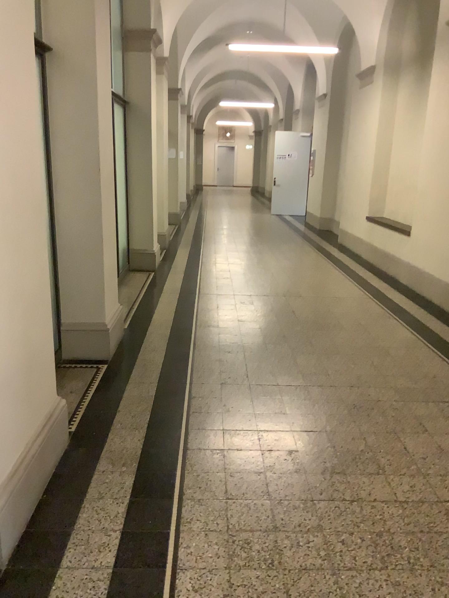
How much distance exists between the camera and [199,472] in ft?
8.08

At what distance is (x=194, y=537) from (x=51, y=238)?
7.85 ft

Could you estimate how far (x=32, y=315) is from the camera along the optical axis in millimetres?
2164

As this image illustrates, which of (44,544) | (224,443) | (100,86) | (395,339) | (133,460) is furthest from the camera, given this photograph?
(395,339)

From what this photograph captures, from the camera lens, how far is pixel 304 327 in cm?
456

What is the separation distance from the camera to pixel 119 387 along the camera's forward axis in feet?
11.0

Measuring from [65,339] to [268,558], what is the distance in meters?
2.39

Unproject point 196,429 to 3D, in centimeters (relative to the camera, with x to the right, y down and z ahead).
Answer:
(-16, 79, 284)

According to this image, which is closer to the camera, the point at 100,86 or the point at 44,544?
the point at 44,544

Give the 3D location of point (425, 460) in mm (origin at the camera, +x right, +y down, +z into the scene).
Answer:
(1074, 893, 2635)

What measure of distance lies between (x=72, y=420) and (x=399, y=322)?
126 inches

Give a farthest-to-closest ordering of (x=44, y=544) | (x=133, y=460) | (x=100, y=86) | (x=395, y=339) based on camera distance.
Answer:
(x=395, y=339) → (x=100, y=86) → (x=133, y=460) → (x=44, y=544)

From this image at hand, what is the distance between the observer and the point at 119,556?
192cm

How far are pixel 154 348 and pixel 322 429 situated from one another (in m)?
1.62

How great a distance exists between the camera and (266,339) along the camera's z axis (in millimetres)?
4266

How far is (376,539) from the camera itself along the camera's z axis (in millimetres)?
2057

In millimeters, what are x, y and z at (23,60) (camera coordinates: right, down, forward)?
(-780, -904, 1931)

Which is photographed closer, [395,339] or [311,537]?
[311,537]

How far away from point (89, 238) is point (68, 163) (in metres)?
0.54

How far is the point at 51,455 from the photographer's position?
2.37 metres

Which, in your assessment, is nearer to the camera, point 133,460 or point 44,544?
point 44,544

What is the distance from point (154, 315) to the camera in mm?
4723

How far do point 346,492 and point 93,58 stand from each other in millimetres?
3048
